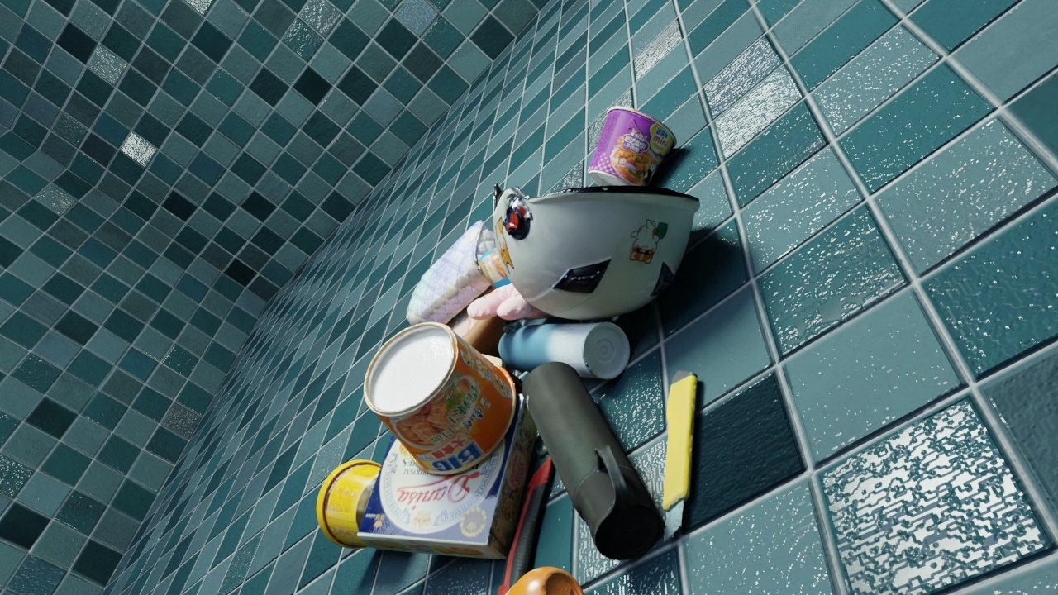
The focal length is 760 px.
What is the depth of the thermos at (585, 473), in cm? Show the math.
Edges: (536, 367), (642, 555)
Actual size parallel to the image plane ≈ 20.9 cm
Apparent size = √((642 - 536)² + (555 - 367)²) = 216 px
Distance = focal length · actual size / apparent size = 760 · 20.9 / 216 = 73.5 cm
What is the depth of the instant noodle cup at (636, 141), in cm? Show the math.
Edges: (629, 107), (601, 185)
Actual size parallel to the image plane ≈ 11.9 cm
Apparent size = √((629 - 601)² + (185 - 107)²) = 83 px
Distance = focal length · actual size / apparent size = 760 · 11.9 / 83 = 109.0 cm
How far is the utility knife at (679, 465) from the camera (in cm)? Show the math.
Edges: (683, 372), (672, 537)
Actual size parallel to the image plane ≈ 14.9 cm
Apparent size = √((683 - 672)² + (537 - 372)²) = 165 px
Distance = focal length · actual size / apparent size = 760 · 14.9 / 165 = 68.6 cm
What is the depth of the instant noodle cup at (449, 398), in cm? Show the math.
Edges: (391, 337), (491, 453)
Actual size parallel to the image plane ≈ 17.1 cm
Apparent size = √((491 - 391)² + (453 - 337)²) = 153 px
Distance = focal length · actual size / apparent size = 760 · 17.1 / 153 = 84.9 cm
